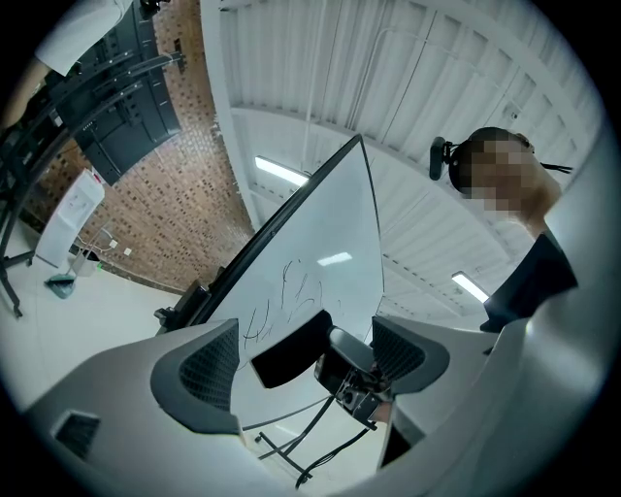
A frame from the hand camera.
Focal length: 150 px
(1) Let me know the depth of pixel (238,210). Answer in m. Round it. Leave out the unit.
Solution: 3.0
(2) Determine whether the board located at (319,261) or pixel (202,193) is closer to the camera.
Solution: board located at (319,261)
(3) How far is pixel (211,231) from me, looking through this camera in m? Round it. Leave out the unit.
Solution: 2.5
